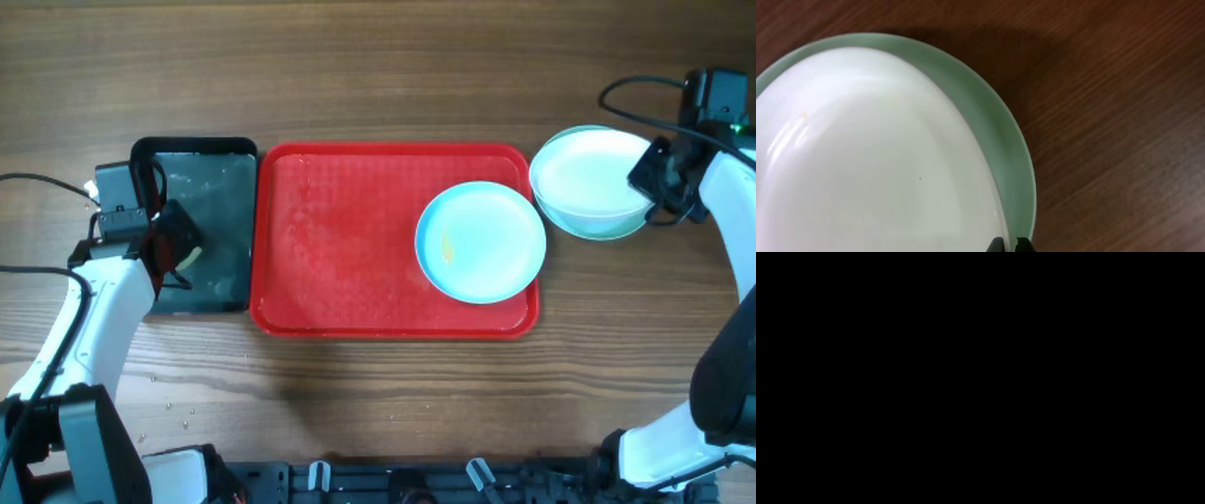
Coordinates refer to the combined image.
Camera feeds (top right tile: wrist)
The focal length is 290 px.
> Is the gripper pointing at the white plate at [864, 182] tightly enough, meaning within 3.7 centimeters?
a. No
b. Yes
a. No
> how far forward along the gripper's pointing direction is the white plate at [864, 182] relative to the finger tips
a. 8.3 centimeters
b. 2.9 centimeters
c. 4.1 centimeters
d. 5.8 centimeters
c. 4.1 centimeters
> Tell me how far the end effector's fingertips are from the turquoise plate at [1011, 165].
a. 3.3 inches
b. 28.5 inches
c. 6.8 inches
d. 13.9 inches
a. 3.3 inches
